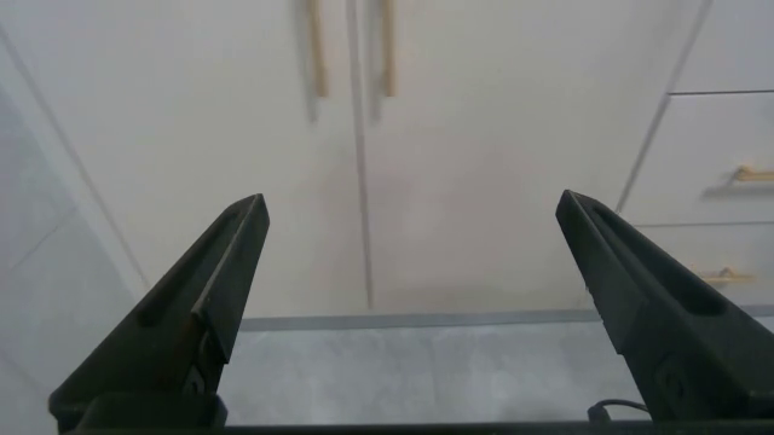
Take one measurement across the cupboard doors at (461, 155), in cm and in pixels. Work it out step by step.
Actual size ≈ 39.4 cm
Opposite edges: (367, 155), (635, 155)
Size in the image = 635 − 367 = 268 px
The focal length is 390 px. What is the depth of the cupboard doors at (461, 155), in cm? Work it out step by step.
Distance = focal length × actual size / size in the image = 390 × 39.4 / 268 = 57.3 cm
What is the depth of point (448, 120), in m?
0.528
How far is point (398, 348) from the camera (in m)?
0.840
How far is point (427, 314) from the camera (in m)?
0.791
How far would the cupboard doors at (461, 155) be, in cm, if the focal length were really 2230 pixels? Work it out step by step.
Distance = focal length × actual size / size in the image = 2230 × 39.4 / 268 = 327.8 cm
